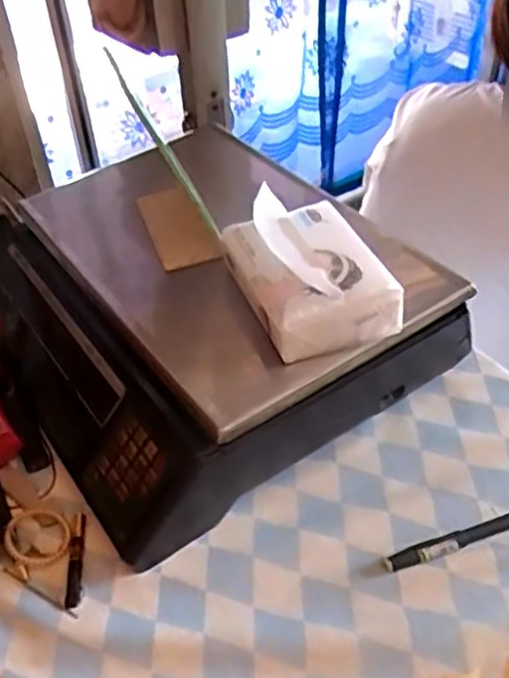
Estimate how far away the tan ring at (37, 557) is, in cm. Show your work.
Edge pixels: (4, 537), (70, 537)
Real span ≈ 4.9 cm
Apparent span = 70 − 4 = 66 px
Focal length ≈ 690 px
Depth = focal length × real span / apparent span = 690 × 4.9 / 66 = 51.2 cm
